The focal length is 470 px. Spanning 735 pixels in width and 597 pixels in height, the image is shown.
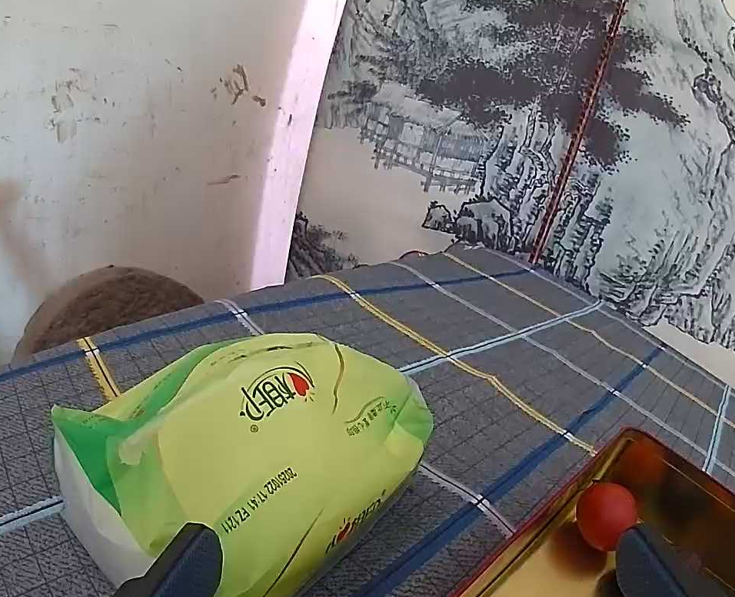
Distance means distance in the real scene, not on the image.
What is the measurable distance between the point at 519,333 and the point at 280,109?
29.41 inches

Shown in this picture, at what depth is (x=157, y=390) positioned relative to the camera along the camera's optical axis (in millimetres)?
149

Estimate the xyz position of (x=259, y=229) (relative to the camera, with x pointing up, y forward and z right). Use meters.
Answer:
(0.160, 1.041, -0.242)

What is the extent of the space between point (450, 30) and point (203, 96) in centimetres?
44.4

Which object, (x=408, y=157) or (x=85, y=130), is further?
(x=408, y=157)

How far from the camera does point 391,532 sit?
185mm

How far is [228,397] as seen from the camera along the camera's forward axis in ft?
0.465

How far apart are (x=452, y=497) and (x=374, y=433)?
71mm

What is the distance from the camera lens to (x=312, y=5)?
2.755 ft

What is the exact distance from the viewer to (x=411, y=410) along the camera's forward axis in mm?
197

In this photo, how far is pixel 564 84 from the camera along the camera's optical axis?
626 millimetres

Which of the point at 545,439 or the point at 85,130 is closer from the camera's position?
the point at 545,439

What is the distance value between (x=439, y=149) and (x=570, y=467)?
0.628 metres

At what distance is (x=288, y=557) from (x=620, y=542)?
0.292 ft

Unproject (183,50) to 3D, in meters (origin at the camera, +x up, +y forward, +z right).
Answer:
(0.450, 0.712, -0.328)

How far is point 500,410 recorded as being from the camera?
29.5 cm

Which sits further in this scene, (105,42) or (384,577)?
(105,42)

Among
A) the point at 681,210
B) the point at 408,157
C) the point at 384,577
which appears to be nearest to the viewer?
the point at 384,577

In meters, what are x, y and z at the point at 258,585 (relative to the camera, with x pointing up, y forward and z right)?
(-0.076, 0.109, -0.032)

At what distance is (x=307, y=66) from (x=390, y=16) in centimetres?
20.5

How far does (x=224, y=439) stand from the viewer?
131 millimetres

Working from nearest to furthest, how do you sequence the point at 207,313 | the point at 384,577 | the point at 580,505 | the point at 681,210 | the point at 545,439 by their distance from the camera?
the point at 384,577, the point at 580,505, the point at 545,439, the point at 207,313, the point at 681,210

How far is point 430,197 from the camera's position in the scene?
0.801 metres
